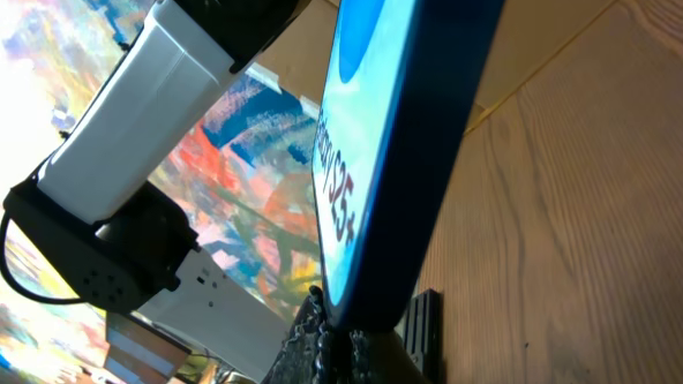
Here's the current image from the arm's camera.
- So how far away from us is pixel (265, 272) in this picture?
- 53.4 inches.
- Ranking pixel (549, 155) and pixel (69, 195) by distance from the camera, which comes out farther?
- Pixel (549, 155).
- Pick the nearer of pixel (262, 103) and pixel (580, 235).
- Pixel (580, 235).
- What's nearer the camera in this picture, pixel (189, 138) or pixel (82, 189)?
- Pixel (82, 189).
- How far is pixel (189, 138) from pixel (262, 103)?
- 10.5 inches.
